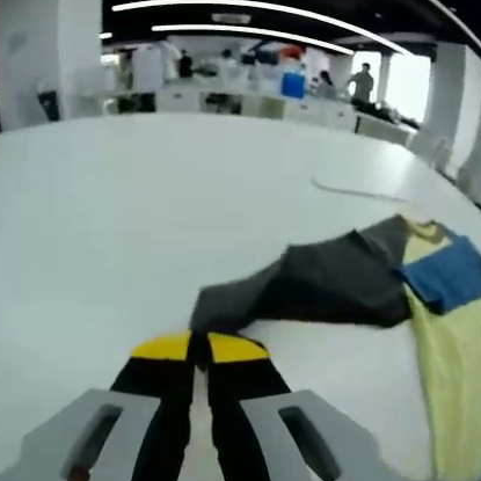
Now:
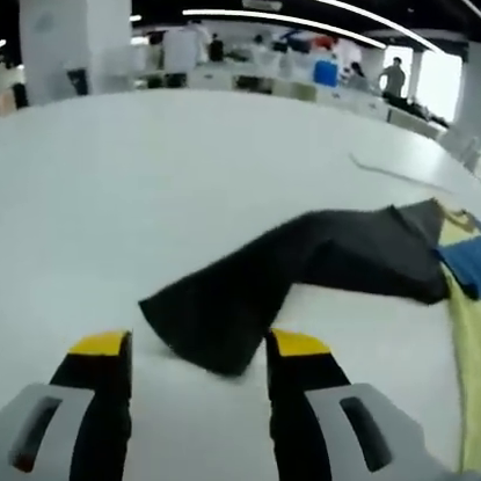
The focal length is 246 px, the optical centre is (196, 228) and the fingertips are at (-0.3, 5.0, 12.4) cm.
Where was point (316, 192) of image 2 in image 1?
[282, 218]
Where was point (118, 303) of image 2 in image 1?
[102, 332]
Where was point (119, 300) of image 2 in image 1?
[103, 329]
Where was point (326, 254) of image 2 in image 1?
[285, 290]
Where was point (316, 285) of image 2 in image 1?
[279, 320]
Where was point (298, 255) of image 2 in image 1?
[258, 290]
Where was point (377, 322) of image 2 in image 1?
[337, 350]
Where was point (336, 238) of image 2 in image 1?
[294, 273]
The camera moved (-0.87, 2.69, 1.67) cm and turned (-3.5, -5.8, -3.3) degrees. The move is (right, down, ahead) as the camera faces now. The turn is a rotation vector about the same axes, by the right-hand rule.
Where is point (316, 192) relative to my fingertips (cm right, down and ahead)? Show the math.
Same point in image 1: (282, 218)
Lens distortion: too large to triangulate
Estimated depth: about 26.9 cm
Right of the camera: about 14.4 cm
Down from the camera: about -4.2 cm
Offset = (right, down, depth) - fingertips = (14.4, -4.2, 26.9) - (-0.3, 5.0, 12.4) = (14.7, -9.2, 14.5) cm
Between the fingers? no
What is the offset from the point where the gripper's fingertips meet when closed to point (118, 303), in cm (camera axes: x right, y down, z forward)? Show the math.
Same point in image 1: (102, 332)
Lens distortion: too large to triangulate
Estimated depth: about 15.9 cm
Right of the camera: about -5.4 cm
Down from the camera: about 5.2 cm
Offset = (right, down, depth) - fingertips = (-5.4, 5.2, 15.9) - (-0.3, 5.0, 12.4) = (-5.1, 0.2, 3.5) cm
Between the fingers? no
